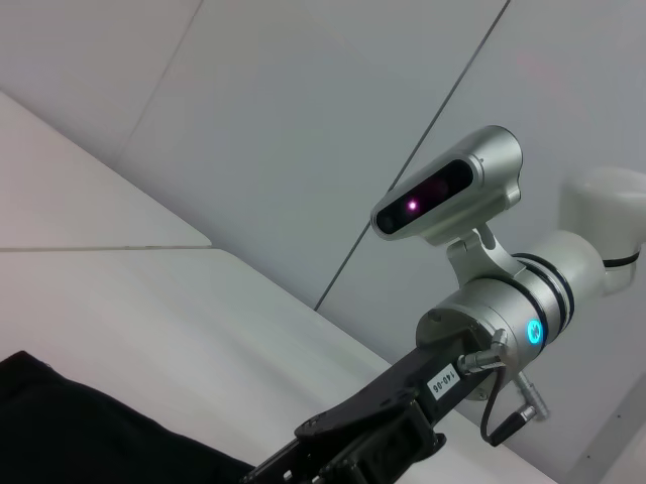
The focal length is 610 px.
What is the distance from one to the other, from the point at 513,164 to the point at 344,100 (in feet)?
1.644

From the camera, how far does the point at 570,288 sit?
423 millimetres

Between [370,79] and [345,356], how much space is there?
38.2cm

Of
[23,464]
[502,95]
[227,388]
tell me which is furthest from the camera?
[502,95]

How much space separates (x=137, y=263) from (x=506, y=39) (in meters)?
0.541

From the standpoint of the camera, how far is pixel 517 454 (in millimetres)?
816

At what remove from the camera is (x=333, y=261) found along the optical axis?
0.878m

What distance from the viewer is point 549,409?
81.1 centimetres

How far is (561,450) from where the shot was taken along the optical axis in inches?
31.86

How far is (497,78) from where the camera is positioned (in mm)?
808

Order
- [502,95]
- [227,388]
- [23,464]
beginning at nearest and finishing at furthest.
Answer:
[23,464]
[227,388]
[502,95]

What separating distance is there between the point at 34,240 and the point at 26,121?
0.432m

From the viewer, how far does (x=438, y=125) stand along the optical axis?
83.2 centimetres

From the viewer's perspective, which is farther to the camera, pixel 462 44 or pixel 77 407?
pixel 462 44

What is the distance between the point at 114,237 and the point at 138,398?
0.302 metres

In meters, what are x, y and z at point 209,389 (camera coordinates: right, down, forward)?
(-0.084, 0.113, 0.485)

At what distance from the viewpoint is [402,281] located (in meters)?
0.854

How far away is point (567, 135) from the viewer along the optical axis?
791 millimetres

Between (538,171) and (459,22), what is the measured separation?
22.2 cm

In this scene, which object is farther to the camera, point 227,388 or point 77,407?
point 227,388

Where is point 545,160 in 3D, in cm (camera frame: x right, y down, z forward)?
(29.5, -11.0, 79.9)

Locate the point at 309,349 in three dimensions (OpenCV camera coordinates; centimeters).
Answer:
(-0.8, 11.8, 70.2)

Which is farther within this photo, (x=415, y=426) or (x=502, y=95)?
(x=502, y=95)
